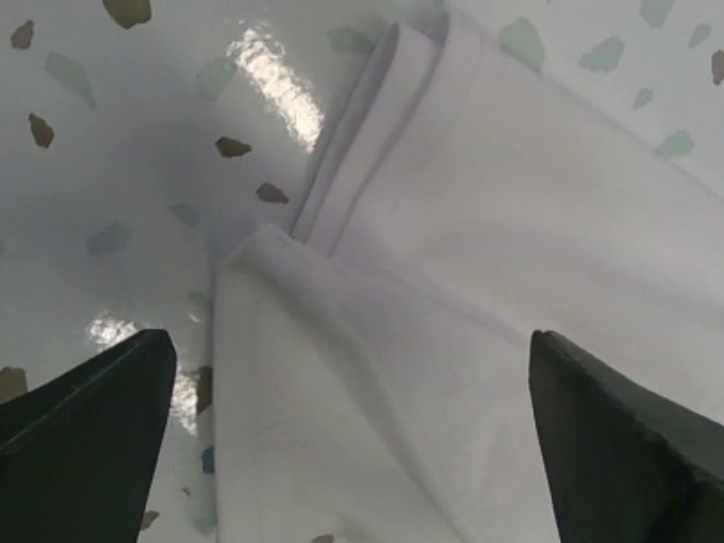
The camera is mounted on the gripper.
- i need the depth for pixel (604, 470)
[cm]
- The depth is 10.0 cm.
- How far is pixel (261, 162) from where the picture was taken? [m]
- The depth is 0.185 m.
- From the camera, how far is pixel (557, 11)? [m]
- I'd estimate 0.199 m.
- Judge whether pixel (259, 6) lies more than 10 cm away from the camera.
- Yes
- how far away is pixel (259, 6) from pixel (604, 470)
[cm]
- Estimated: 13.3 cm.
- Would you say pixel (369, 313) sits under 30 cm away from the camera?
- Yes
